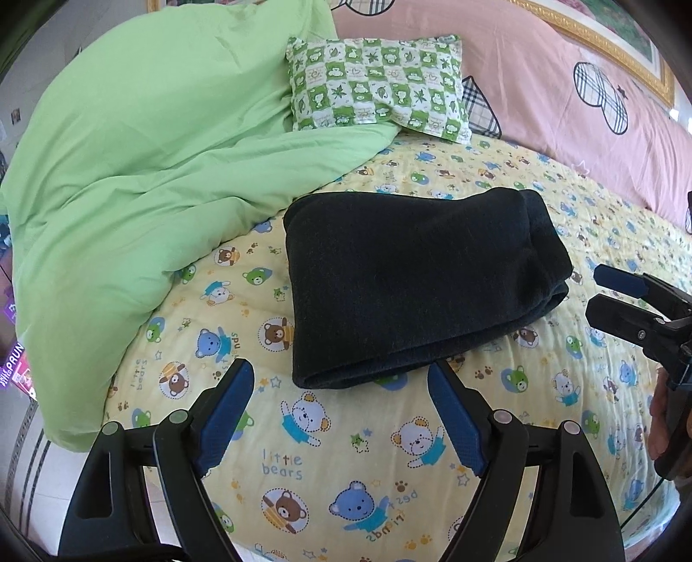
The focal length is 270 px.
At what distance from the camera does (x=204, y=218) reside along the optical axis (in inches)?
9.95

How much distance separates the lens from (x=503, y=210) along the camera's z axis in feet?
0.622

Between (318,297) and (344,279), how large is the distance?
0.066 feet

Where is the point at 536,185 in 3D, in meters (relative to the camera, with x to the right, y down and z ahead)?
(0.356, -0.190, 0.359)

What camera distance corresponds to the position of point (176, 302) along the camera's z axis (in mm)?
225

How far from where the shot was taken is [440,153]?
0.414 m

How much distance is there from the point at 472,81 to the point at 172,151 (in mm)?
586

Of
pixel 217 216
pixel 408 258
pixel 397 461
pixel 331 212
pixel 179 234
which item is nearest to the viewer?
pixel 397 461

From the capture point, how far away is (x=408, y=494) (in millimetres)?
123

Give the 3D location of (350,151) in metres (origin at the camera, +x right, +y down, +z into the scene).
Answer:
(0.015, -0.213, 0.373)

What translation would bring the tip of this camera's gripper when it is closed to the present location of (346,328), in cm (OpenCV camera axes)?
(0.4, -1.4, 1.5)

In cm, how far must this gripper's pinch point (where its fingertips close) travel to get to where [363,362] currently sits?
1.9

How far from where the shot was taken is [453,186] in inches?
13.78

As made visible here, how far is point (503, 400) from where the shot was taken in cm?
15.8

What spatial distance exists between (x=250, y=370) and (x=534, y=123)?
649 mm

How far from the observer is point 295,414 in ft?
0.533

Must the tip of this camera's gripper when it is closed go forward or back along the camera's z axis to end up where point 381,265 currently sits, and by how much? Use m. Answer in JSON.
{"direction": "forward", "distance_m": 0.040}

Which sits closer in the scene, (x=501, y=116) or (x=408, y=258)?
(x=408, y=258)

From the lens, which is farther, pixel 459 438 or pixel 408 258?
pixel 408 258

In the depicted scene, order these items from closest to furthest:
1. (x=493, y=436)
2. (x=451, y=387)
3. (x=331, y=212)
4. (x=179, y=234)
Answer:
(x=493, y=436) < (x=451, y=387) < (x=331, y=212) < (x=179, y=234)

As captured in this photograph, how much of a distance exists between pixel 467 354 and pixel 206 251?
27.0 cm

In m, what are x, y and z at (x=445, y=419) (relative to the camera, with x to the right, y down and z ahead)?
(0.041, 0.051, 0.090)

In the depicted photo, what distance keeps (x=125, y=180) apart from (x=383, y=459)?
0.417m

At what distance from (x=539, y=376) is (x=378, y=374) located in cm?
14.0

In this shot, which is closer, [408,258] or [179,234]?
[408,258]

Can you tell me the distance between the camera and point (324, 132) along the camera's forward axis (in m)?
0.371

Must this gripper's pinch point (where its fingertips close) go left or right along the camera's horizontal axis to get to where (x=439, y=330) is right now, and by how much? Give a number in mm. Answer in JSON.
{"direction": "right", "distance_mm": 58}
